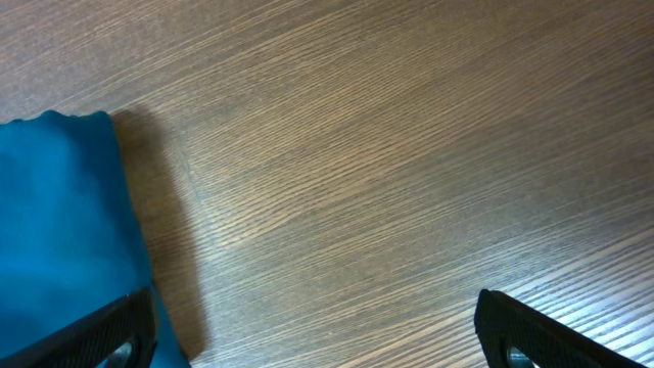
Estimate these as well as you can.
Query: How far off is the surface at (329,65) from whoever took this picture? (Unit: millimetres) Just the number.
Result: 264
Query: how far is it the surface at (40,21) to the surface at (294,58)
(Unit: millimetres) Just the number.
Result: 220
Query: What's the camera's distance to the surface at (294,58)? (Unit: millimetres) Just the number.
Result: 265
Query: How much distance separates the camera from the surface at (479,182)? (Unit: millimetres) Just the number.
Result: 256
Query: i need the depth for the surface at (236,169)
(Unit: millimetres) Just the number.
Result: 267
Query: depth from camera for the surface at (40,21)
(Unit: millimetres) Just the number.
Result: 279
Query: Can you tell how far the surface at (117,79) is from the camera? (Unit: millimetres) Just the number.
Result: 274
